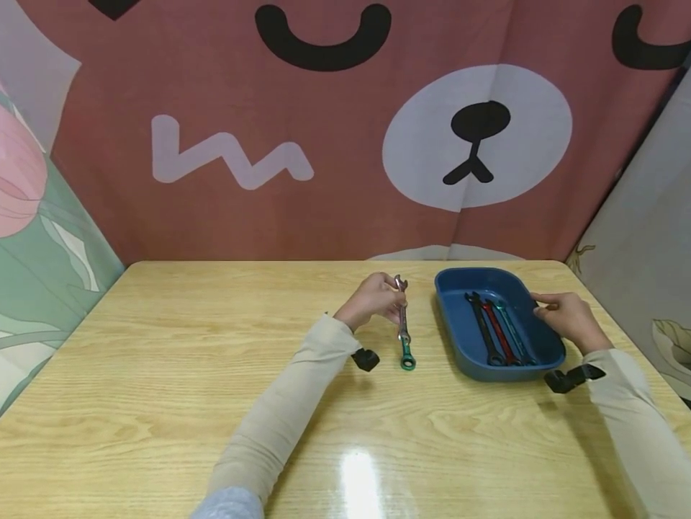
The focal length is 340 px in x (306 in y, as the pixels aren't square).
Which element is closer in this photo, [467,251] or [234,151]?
[234,151]

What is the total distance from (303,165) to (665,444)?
632mm

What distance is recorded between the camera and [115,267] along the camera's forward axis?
29.84 inches

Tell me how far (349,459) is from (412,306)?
325mm

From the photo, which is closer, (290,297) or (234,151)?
(234,151)

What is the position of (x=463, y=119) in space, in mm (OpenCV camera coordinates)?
(198, -261, 566)

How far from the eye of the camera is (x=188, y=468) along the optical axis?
17.32 inches

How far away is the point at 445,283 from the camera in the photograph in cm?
62.4

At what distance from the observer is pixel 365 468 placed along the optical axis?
0.429 metres

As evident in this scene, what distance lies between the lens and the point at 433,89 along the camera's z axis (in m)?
0.533

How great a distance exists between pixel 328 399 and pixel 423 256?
1.361 feet

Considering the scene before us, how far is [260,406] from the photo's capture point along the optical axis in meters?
0.404

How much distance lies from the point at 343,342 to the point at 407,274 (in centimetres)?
33.7

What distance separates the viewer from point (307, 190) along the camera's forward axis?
25.58 inches

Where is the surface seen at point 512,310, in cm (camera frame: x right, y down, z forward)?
(31.9, 10.9, 64.0)

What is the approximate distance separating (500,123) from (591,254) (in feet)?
1.215

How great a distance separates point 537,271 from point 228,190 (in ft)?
2.239

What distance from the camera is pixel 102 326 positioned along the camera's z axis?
63.9 centimetres

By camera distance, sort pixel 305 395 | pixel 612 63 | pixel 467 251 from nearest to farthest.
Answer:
pixel 305 395 → pixel 612 63 → pixel 467 251

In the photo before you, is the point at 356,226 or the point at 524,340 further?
the point at 356,226

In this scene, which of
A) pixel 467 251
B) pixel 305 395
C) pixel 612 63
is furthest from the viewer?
pixel 467 251

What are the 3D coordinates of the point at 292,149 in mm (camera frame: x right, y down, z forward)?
(-92, -212, 594)

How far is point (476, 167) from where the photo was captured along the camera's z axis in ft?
2.049
